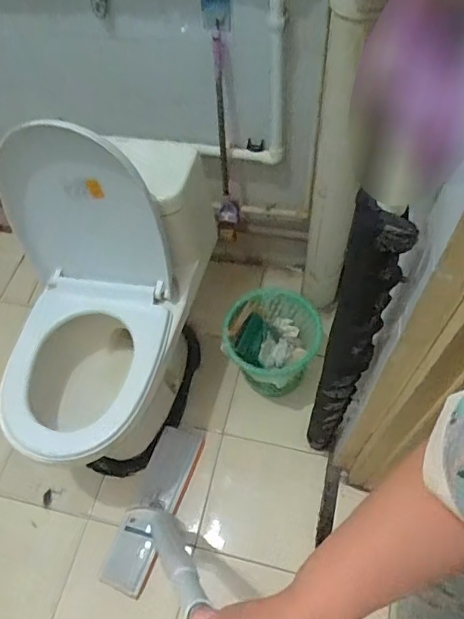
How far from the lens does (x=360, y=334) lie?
693 mm

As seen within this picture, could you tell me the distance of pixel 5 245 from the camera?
175.1 centimetres

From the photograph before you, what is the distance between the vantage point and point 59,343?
1234 mm

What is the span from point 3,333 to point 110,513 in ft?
2.559

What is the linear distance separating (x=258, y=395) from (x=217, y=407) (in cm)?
12.8

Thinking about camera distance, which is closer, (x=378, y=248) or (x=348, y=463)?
(x=378, y=248)

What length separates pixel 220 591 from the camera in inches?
44.03

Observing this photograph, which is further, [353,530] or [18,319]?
[18,319]

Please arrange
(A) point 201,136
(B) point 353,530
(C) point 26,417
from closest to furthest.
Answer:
(B) point 353,530 < (C) point 26,417 < (A) point 201,136

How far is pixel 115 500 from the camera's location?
4.102 ft

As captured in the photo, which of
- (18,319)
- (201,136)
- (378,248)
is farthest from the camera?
(18,319)

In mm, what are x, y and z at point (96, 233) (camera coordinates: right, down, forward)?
(-306, -171, 1054)

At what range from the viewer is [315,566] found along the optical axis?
0.357m

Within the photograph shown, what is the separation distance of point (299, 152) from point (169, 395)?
797 mm

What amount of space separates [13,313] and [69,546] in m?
0.848

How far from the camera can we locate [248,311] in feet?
4.100

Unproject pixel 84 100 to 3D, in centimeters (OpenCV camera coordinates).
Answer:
(-41.0, -58.0, 131.0)

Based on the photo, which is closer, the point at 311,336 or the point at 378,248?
the point at 378,248

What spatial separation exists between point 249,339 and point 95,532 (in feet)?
2.173

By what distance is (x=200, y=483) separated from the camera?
1242mm

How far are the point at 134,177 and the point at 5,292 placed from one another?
3.438 ft

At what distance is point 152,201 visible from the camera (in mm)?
931

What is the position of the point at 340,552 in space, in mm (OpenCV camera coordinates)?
(83, 186, 350)
